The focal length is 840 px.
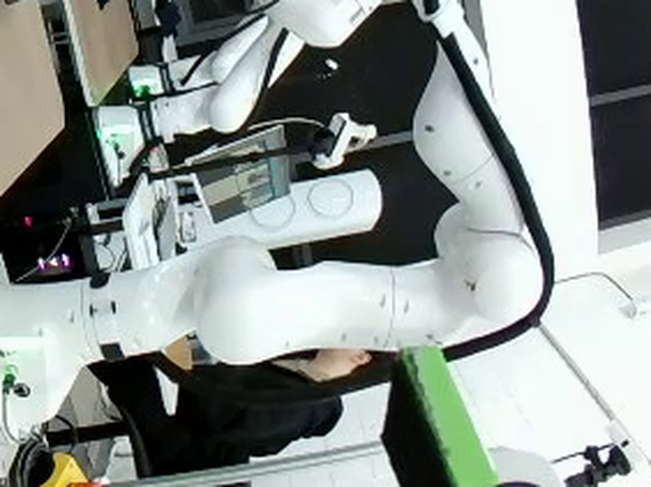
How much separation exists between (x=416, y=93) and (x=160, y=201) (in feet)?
9.476

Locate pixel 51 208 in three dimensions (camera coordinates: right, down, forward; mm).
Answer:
(-699, -82, 2069)

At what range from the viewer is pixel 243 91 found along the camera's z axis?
206.9cm

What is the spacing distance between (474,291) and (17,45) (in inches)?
24.37

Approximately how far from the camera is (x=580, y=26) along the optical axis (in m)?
5.026

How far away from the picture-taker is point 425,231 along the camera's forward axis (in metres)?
5.522

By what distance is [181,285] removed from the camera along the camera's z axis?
1026mm

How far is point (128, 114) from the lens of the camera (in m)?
2.165

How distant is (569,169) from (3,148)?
4.765 meters

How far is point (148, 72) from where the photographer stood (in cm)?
295.1

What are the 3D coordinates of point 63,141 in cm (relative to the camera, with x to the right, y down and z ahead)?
(-63.1, -24.2, 194.4)

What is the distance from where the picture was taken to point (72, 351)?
1.010m

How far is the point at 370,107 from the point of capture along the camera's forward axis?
16.858 feet

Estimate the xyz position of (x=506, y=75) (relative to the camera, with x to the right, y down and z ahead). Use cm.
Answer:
(111.2, -98.1, 491.4)

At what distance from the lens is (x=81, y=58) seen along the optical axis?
6.112ft
